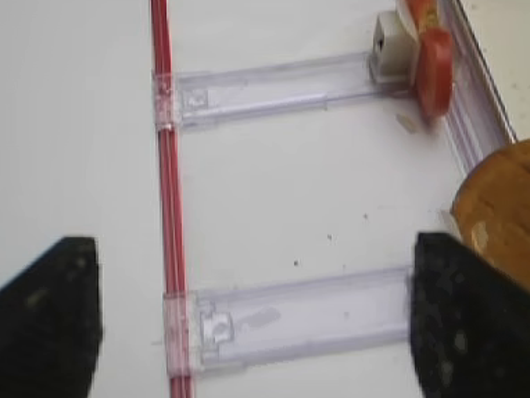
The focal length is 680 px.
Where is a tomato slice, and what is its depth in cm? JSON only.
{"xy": [436, 42], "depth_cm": 34.9}
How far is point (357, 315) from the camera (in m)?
0.331
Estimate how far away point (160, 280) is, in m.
0.348
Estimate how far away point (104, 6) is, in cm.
45.9
